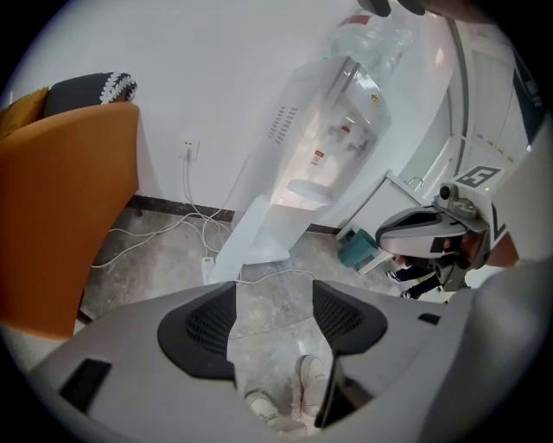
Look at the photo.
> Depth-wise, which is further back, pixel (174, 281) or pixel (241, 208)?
pixel (241, 208)
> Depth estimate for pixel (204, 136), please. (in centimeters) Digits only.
43.8
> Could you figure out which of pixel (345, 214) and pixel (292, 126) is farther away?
pixel (345, 214)
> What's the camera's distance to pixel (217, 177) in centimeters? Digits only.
57.9
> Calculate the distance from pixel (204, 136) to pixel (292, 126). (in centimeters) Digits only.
36.7
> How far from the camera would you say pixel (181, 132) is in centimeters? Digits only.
39.5
